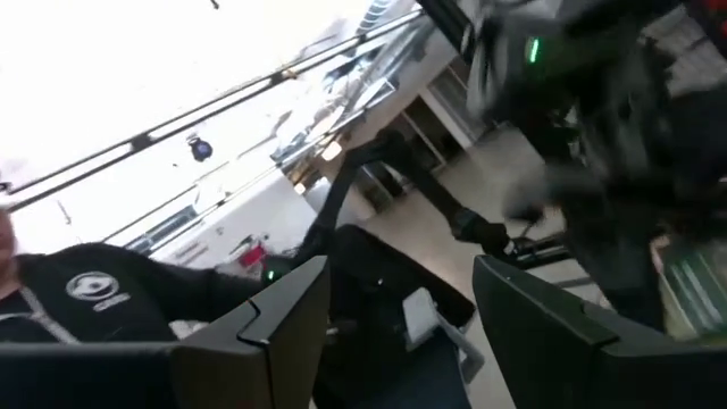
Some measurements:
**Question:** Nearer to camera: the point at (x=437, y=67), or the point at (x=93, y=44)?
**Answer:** The point at (x=93, y=44)

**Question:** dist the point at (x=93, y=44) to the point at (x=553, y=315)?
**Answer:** About 3.02 m

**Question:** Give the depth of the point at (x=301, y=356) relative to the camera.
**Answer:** About 0.08 m

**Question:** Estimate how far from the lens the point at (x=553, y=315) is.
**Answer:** About 0.07 m

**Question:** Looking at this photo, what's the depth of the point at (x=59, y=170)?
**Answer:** About 2.14 m

